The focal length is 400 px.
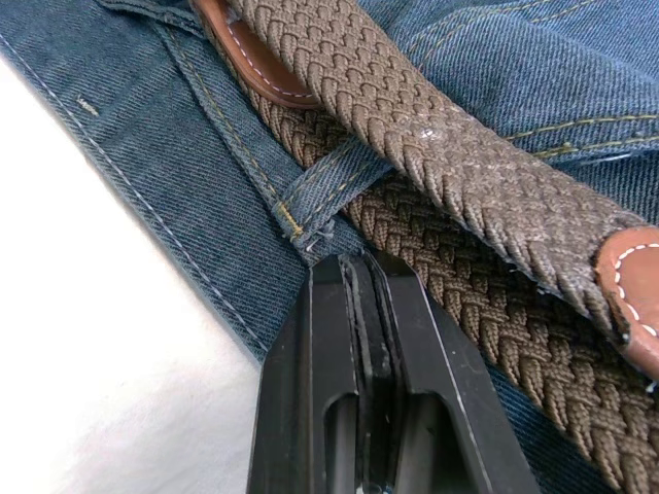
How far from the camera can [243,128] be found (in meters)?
0.11

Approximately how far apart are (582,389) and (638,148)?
0.167ft

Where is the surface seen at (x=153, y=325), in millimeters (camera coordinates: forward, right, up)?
(96, -41, -21)

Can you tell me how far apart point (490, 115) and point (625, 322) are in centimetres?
5.3

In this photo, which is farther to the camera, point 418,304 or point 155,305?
point 155,305

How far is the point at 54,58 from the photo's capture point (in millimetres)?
118

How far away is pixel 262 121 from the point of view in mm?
108

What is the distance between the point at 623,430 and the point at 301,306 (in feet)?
0.18

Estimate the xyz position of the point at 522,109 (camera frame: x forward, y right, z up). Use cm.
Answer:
(9.1, 4.4, 2.9)

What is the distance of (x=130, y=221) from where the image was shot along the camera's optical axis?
10.3 centimetres

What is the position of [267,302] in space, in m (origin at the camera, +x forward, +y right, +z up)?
(0.097, -0.015, -0.015)

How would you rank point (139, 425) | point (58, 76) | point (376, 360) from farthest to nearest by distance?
point (58, 76) > point (139, 425) > point (376, 360)

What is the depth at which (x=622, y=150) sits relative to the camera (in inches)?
3.27

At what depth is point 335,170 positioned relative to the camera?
9.4 centimetres

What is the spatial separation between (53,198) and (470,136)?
10.3 centimetres

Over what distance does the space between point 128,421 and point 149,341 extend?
18mm

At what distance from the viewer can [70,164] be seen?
108 mm

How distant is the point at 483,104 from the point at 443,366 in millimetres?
65

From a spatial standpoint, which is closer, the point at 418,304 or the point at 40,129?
the point at 418,304

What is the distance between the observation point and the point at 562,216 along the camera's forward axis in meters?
0.07

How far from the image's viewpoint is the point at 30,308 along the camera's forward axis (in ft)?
0.31

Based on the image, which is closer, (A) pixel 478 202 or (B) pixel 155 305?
(A) pixel 478 202

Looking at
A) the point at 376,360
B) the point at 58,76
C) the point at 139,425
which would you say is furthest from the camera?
the point at 58,76
